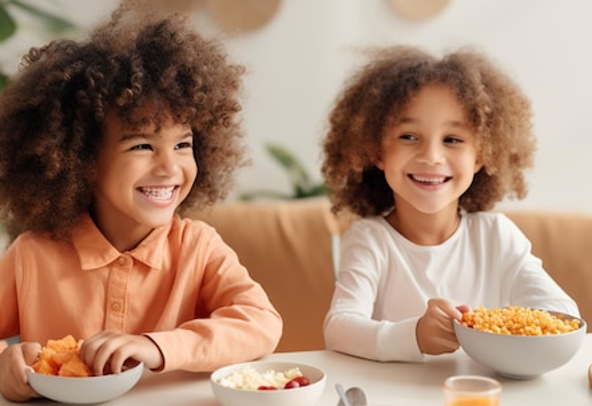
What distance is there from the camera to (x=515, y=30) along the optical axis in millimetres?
3716

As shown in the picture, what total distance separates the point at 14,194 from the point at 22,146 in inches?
3.4

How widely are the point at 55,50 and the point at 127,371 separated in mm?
590

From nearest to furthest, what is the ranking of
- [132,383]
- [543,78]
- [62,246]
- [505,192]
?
[132,383], [62,246], [505,192], [543,78]

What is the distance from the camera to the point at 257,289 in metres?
1.50

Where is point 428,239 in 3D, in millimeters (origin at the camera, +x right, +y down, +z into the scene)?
(259, 72, 1725)

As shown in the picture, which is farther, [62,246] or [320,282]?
[320,282]

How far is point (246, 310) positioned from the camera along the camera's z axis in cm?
143

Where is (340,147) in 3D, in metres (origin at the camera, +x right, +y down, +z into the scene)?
(0.09, -0.11, 1.81)

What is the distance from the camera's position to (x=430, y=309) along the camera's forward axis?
1382 millimetres

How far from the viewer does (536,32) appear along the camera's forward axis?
12.2 ft

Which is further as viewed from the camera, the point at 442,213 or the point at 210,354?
the point at 442,213

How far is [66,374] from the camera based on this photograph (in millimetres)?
1182

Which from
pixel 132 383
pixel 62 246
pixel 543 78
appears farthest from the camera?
pixel 543 78

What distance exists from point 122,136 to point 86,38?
0.21m

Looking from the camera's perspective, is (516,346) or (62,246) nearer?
(516,346)

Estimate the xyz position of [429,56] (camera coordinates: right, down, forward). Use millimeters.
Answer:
(260, -285, 1717)

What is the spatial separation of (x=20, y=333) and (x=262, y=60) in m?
2.20

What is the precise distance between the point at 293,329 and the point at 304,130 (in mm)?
1591

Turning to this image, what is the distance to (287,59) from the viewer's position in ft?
11.6

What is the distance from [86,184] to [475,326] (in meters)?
0.68

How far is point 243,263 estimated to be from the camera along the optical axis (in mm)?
2147

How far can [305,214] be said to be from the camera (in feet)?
7.31
